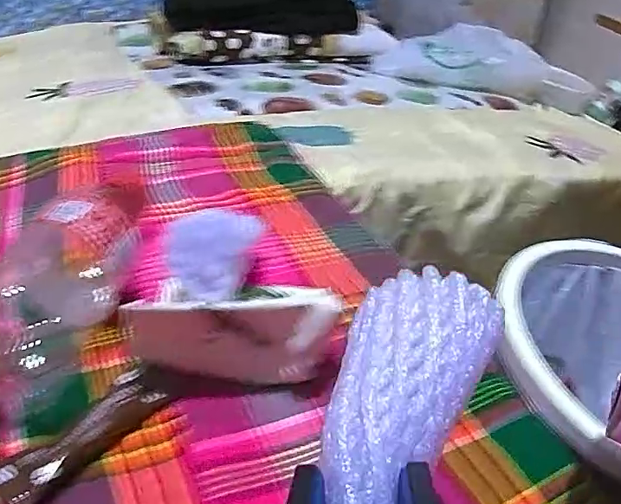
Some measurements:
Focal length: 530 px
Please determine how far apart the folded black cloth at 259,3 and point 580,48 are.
Roughly 0.85 metres

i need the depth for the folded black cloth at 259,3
Roughly 1.06 metres

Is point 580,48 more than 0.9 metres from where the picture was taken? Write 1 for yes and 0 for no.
1

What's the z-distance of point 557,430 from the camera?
Roughly 0.23 metres

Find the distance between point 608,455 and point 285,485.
Roughly 0.15 metres

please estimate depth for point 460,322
Roughly 0.14 metres

